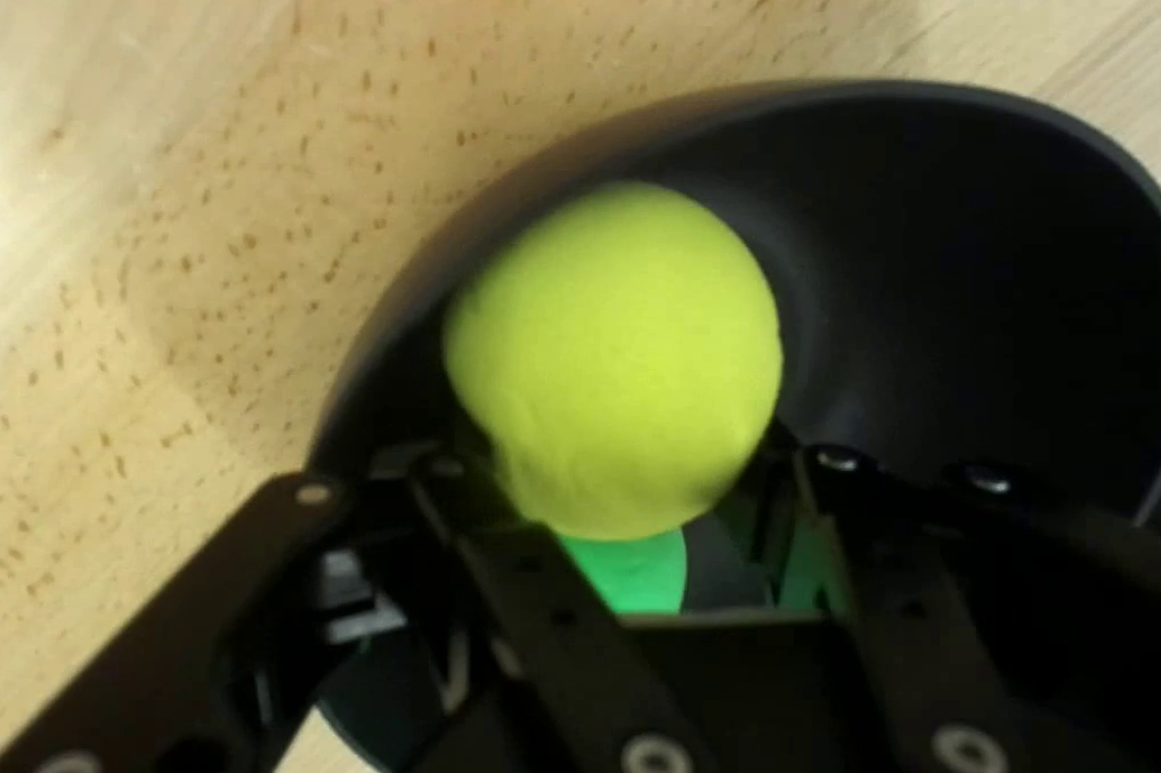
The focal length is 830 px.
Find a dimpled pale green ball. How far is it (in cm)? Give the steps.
Pixel: (615, 357)
Endpoints: (486, 433), (769, 290)
Span in pixels = √((769 − 486)² + (433 − 290)²) = 317 px
Physical span ≈ 5.6 cm
Depth = focal length × physical span ÷ span in pixels = 830 × 5.6 ÷ 317 = 14.7 cm
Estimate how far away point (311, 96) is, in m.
0.156
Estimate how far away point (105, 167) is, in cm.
15.6
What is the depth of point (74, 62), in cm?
14.6
